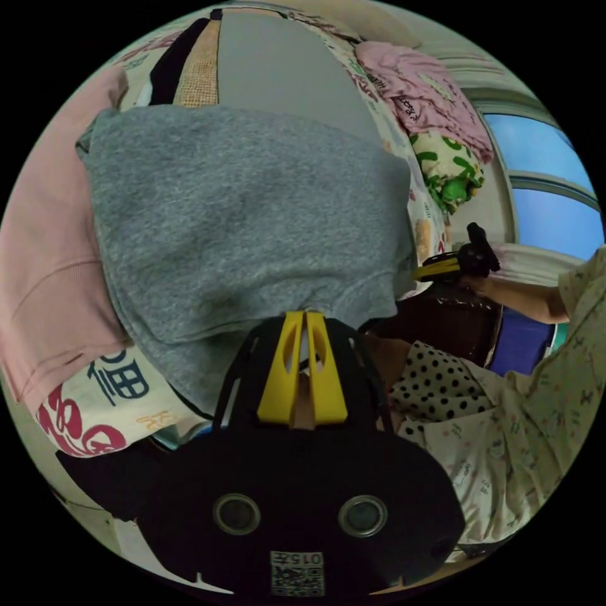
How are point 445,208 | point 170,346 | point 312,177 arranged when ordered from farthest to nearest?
point 445,208 > point 312,177 > point 170,346

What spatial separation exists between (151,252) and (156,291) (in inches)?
1.85

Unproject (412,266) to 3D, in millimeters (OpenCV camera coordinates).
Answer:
(397, -161, 577)

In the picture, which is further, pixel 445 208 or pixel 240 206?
pixel 445 208

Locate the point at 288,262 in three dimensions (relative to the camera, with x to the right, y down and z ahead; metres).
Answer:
(-0.025, -0.072, 0.266)

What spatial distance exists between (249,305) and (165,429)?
0.258m

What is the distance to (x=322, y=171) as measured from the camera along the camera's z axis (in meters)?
0.276

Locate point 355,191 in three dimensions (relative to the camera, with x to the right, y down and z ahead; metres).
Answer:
(0.109, -0.257, 0.328)

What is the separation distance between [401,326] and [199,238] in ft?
4.177

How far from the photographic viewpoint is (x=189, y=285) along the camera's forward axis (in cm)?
19.0

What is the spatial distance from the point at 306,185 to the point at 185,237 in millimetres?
212

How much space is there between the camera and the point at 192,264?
189 mm

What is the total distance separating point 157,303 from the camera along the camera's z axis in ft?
0.545

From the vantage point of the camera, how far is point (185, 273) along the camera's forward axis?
0.609 ft

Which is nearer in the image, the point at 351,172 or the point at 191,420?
the point at 191,420

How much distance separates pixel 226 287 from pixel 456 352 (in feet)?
3.802

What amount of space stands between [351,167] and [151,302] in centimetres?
44.7

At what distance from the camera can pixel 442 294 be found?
1.042m

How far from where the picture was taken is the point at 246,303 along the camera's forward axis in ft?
0.774

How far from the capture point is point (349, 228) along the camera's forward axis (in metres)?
0.326

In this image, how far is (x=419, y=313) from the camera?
42.40 inches

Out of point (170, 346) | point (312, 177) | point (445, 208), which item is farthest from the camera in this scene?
point (445, 208)

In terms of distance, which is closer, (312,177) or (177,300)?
(177,300)
